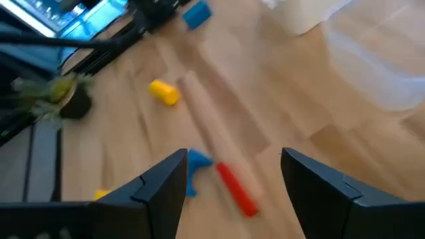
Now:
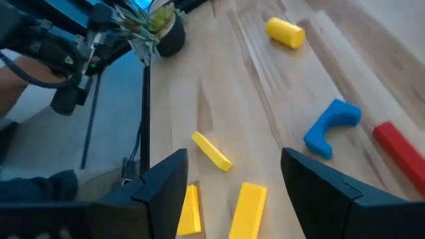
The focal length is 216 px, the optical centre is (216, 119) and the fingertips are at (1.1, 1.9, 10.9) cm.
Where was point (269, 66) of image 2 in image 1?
[155, 121]
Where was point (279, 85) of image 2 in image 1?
[163, 137]
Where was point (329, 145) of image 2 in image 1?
[195, 185]
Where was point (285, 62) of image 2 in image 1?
[167, 116]
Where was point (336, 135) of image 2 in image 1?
[200, 175]
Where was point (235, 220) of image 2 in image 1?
out of view
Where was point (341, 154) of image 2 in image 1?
[203, 191]
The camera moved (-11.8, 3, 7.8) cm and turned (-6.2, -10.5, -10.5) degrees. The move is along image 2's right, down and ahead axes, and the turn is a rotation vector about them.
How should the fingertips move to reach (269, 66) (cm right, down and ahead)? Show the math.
Match in image 1: (155, 121)
Lens distortion: small
With the camera's turn undone = (155, 121) rotated by (6.2, 10.5, 10.5) degrees = (198, 91)
Shift in x = 198 - 269 = -71 px
Pixels from centre = 198 - 216 = -18 px
Depth = (focal length × move right - pixels from centre × move ahead) / shift = (216 × (-11.8) - (-18) × 7.8) / (-71) = (-2548.8 - (-140.4)) / (-71) = -2408.4 / (-71) = 33.9 cm
Right of the camera = (x - centre x) × depth / focal length = (269 - 216) × 33.9 / 216 = 8.3 cm
Down from the camera = (y - centre y) × depth / focal length = (66 - 119) × 33.9 / 216 = -8.3 cm
Offset = (right, down, depth) - fingertips = (8.3, -8.3, 33.9) - (1.1, 1.9, 10.9) = (7.2, -10.2, 23.0) cm
If I closed now, would that point be between the fingertips? no
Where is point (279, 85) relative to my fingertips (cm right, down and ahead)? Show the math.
Match in image 1: (163, 137)
Lens distortion: small
With the camera's turn undone = (163, 137) rotated by (6.2, 10.5, 10.5) degrees = (203, 107)
Shift in x = 203 - 279 = -76 px
Pixels from centre = 203 - 216 = -13 px
Depth = (focal length × move right - pixels from centre × move ahead) / shift = (216 × (-11.8) - (-13) × 7.8) / (-76) = (-2548.8 - (-101.4)) / (-76) = -2447.4 / (-76) = 32.2 cm
Right of the camera ≈ 9.5 cm
Down from the camera ≈ -5.2 cm
Offset = (right, down, depth) - fingertips = (9.5, -5.2, 32.2) - (1.1, 1.9, 10.9) = (8.4, -7.1, 21.3) cm
If I closed now, would that point be between the fingertips? no
